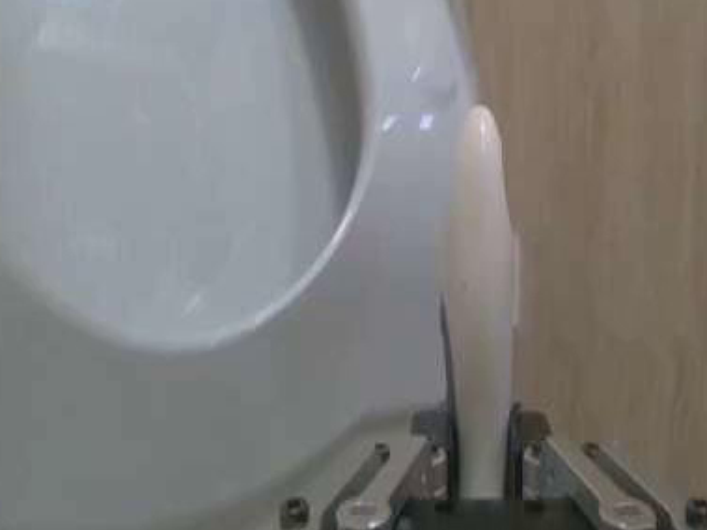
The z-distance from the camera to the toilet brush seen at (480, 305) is 167 millimetres.
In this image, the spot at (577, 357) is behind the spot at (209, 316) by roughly 296 millimetres.
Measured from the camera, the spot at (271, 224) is 365 millimetres away.
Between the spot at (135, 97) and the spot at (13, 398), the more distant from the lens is the spot at (135, 97).
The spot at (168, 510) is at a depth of 306 millimetres.
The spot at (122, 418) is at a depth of 277 millimetres.
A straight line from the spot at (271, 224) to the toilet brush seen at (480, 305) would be 215 millimetres long.
